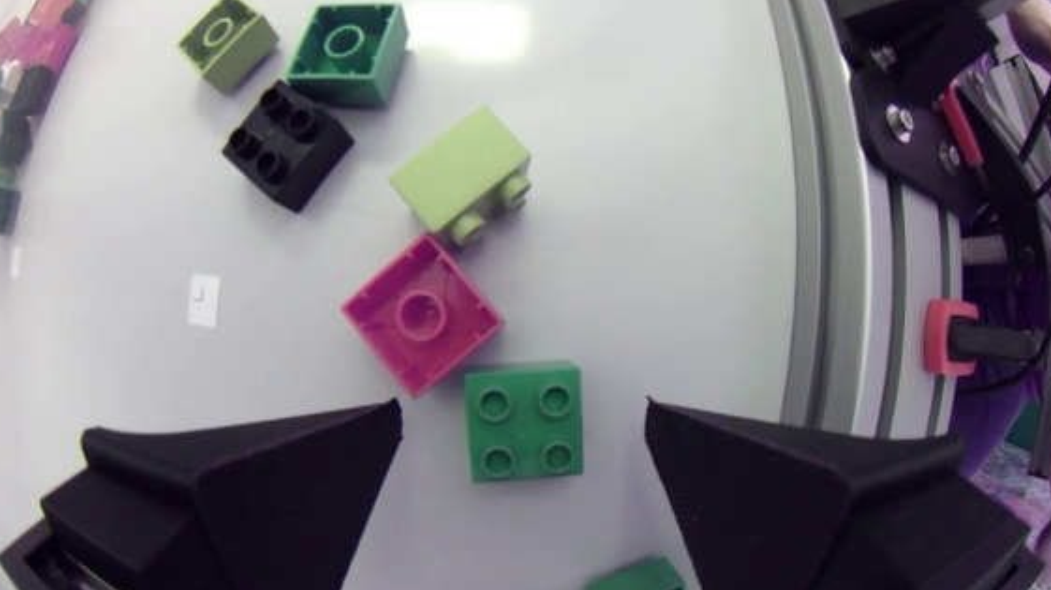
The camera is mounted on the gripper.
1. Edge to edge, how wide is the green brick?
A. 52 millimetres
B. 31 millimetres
B
